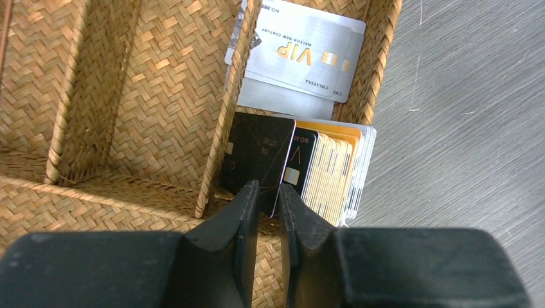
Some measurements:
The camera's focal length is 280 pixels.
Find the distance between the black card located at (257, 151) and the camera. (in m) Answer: 0.172
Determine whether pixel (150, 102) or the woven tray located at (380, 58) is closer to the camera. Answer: woven tray located at (380, 58)
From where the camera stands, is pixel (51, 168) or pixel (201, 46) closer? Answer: pixel (51, 168)
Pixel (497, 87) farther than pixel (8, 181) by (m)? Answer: 0.080
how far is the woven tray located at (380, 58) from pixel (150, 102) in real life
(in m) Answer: 0.164
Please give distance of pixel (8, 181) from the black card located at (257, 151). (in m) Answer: 0.139
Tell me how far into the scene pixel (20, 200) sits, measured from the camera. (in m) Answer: 0.211
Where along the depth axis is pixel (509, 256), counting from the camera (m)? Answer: 0.247
